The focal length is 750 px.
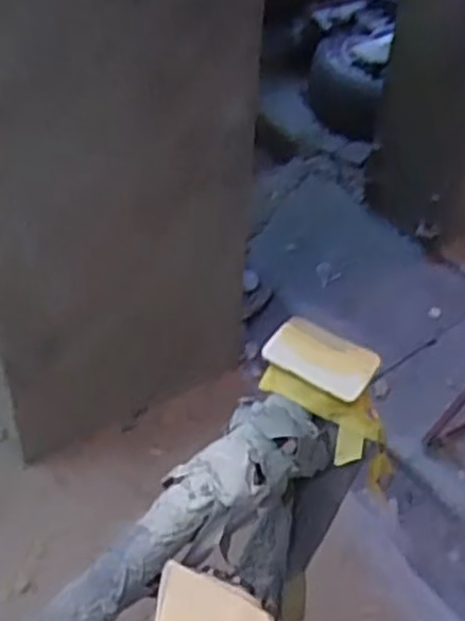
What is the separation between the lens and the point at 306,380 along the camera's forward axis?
428 mm

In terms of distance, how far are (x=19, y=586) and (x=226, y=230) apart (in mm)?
749

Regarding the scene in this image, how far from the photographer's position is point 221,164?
136.8cm

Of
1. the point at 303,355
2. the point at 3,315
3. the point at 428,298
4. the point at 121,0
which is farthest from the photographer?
the point at 428,298

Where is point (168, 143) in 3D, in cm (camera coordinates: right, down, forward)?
(-10.5, -27.6, 125.1)

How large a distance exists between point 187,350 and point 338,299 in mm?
478

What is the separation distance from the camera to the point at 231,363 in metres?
1.681

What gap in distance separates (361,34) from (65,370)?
55.23 inches

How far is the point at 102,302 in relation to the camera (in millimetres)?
1390

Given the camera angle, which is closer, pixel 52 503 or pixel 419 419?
pixel 52 503

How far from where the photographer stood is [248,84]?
125.4 cm

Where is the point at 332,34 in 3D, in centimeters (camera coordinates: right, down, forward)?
(29.6, -81.1, 220.4)

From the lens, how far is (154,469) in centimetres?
150.8

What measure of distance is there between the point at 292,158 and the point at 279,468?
6.002 ft

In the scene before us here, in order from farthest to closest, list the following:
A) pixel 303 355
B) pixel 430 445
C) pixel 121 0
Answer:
pixel 430 445, pixel 121 0, pixel 303 355

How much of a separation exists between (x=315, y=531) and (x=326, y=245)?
155.7 centimetres

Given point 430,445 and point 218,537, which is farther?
point 430,445

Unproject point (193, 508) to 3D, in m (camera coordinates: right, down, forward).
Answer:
(-0.020, 0.101, 0.384)

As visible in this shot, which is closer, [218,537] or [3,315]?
[218,537]

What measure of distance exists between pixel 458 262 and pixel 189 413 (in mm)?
881

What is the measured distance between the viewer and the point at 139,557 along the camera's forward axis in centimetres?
36.5

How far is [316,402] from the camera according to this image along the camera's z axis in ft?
1.415

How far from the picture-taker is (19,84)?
105.6 cm
